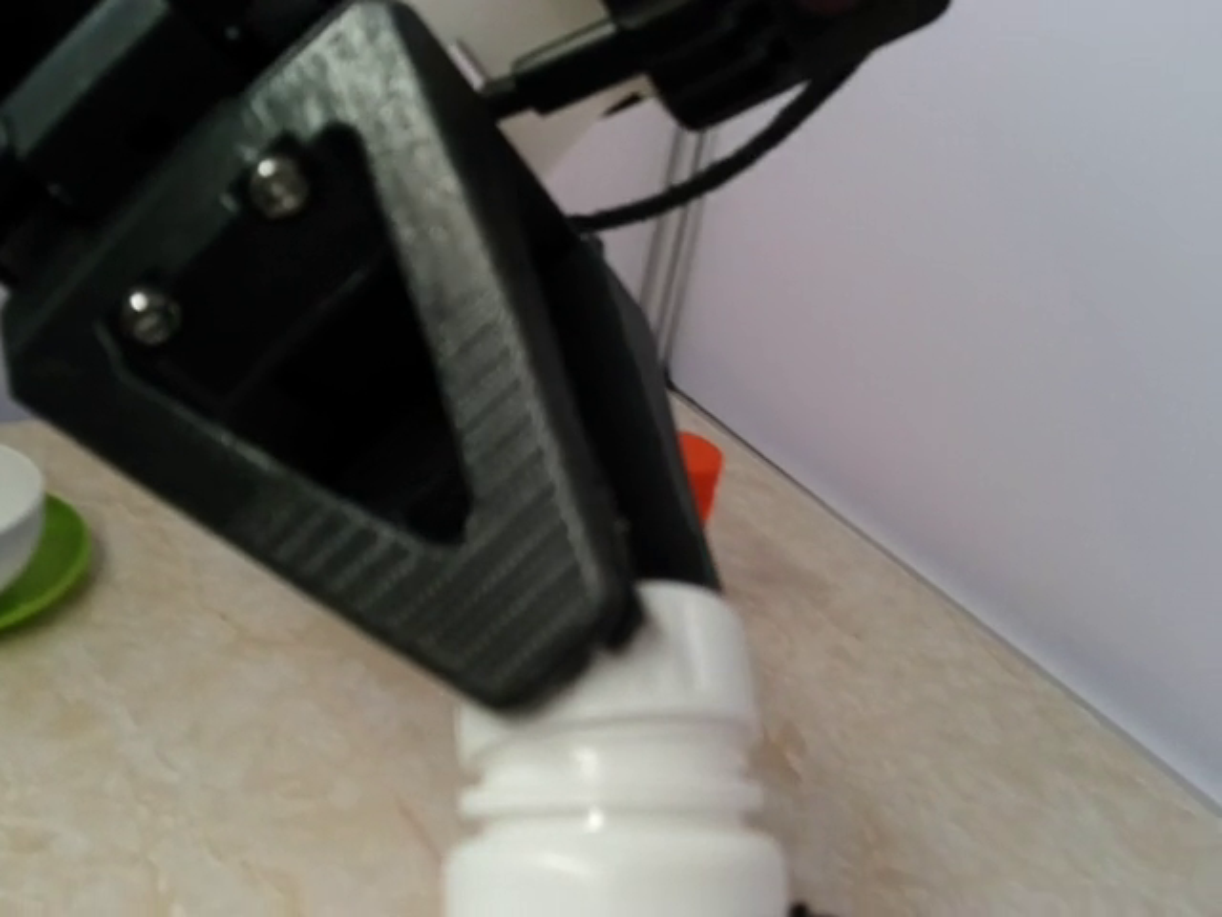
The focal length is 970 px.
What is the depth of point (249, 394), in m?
0.12
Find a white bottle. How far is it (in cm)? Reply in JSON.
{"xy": [613, 801], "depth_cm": 7.9}
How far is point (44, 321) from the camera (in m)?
0.10
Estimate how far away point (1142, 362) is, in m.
0.56
